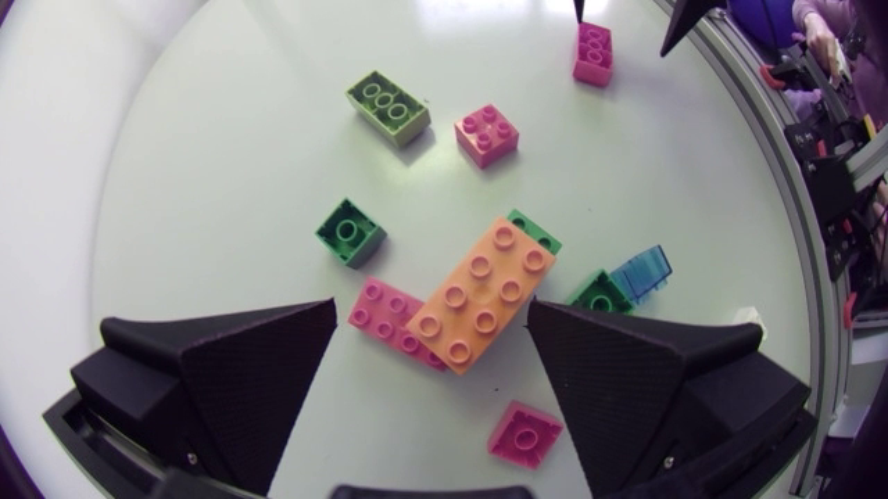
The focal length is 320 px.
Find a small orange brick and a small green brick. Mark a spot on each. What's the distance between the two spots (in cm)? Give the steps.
Small orange brick: pixel (461, 319), depth ≈ 12.3 cm
Small green brick: pixel (393, 111), depth ≈ 21.1 cm
Offset in the image plane ≈ 12.4 cm
Depth offset = 21.1 - 12.3 = 8.8 cm
Total distance = √(offset in the image plane² + depth offset²) = √(12.4² + 8.8²) = 15.2 cm
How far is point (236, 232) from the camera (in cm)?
22.5
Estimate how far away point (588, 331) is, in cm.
7.4
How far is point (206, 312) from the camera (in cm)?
20.7
